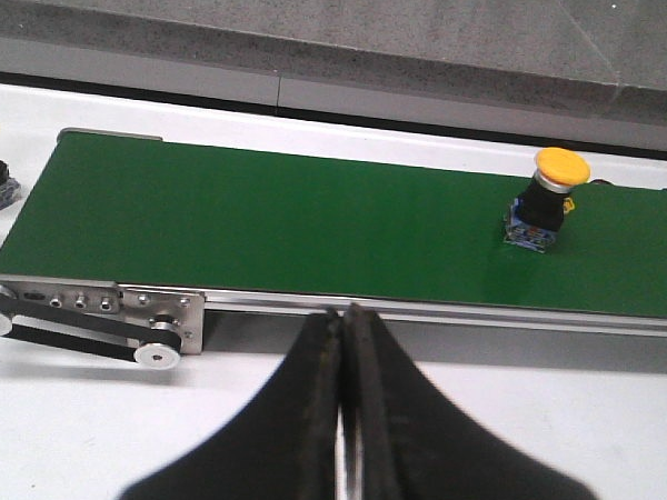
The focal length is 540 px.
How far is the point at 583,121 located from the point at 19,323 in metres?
0.599

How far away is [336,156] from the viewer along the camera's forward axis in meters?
0.580

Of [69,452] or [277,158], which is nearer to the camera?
[69,452]

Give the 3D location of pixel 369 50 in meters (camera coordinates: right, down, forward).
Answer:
(0.037, -0.206, 0.553)

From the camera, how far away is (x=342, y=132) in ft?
2.008

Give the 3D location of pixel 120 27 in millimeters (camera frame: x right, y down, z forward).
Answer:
(-209, -219, 532)

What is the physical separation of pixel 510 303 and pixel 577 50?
0.410 m

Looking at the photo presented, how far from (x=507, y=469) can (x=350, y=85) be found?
0.564m

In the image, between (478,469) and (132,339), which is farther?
(132,339)

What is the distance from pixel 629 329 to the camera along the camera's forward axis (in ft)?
1.291

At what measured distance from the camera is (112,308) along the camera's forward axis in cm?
34.3

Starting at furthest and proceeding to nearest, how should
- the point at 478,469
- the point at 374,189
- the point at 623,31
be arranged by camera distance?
the point at 623,31 > the point at 374,189 > the point at 478,469

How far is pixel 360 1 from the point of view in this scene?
0.640 m

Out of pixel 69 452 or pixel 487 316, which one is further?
pixel 487 316

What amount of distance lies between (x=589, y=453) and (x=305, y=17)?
48.7 cm

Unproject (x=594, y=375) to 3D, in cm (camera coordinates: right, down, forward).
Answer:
(20.3, 9.7, 43.2)

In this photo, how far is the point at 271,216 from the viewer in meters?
0.401

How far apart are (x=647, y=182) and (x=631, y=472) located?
378mm

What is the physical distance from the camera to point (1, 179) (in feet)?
1.452

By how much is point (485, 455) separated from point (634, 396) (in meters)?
0.424

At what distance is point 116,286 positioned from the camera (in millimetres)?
338

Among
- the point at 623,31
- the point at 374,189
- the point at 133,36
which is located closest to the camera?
the point at 374,189

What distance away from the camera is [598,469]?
37.8 centimetres
